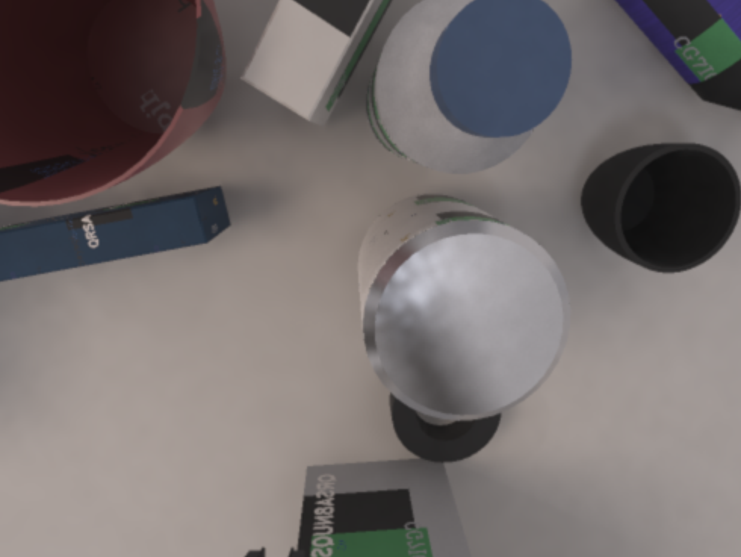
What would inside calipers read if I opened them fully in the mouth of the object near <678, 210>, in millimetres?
48 mm
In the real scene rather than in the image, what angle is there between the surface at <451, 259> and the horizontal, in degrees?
0°
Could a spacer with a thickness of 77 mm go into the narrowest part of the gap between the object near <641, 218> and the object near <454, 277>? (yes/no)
No
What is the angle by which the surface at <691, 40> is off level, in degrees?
57°
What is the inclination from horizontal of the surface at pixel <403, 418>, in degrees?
0°
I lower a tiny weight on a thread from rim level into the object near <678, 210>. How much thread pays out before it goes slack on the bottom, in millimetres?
57 mm
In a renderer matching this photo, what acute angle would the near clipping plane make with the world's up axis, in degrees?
77°
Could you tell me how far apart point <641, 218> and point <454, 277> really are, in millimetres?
156 mm
